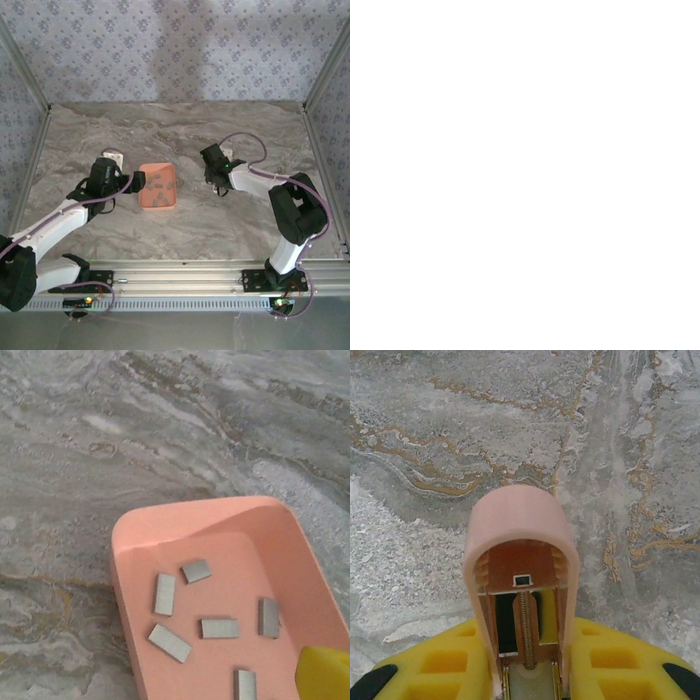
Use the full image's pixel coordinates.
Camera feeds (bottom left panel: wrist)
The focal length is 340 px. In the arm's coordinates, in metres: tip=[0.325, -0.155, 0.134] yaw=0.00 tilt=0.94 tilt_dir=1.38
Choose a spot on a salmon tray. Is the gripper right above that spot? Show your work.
Salmon tray: at (133, 590)
Spot straight below the gripper: (88, 687)
Error right in the picture: about 0.025 m
Error up in the picture: about 0.060 m
Picture right, in the arm's axes = (cos(yaw), sin(yaw)) = (cos(0.00), sin(0.00)) = (1.000, 0.000)
Picture up, in the arm's axes = (-sin(yaw), cos(yaw)) = (0.000, 1.000)
Move = error right * picture right + error up * picture up = 0.025 * (1.000, 0.000) + 0.060 * (0.000, 1.000) = (0.025, 0.060) m
New position = tip + move = (0.325, -0.155) + (0.025, 0.060) = (0.350, -0.095) m
Length of the move = sqrt(0.025^2 + 0.060^2) = 0.065 m
Lined up (within 0.02 m)? 0.065 >= 0.02, so no
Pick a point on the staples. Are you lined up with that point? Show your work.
Staples: at (220, 629)
Spot straight below the gripper: (88, 687)
Error right in the picture: about 0.083 m
Error up in the picture: about 0.037 m
Picture right, in the arm's axes = (cos(yaw), sin(yaw)) = (cos(0.00), sin(0.00)) = (1.000, 0.000)
Picture up, in the arm's axes = (-sin(yaw), cos(yaw)) = (0.000, 1.000)
Move = error right * picture right + error up * picture up = 0.083 * (1.000, 0.000) + 0.037 * (0.000, 1.000) = (0.083, 0.037) m
New position = tip + move = (0.325, -0.155) + (0.083, 0.037) = (0.408, -0.118) m
Length of the move = sqrt(0.083^2 + 0.037^2) = 0.091 m
Lined up (within 0.02 m)? 0.091 >= 0.02, so no
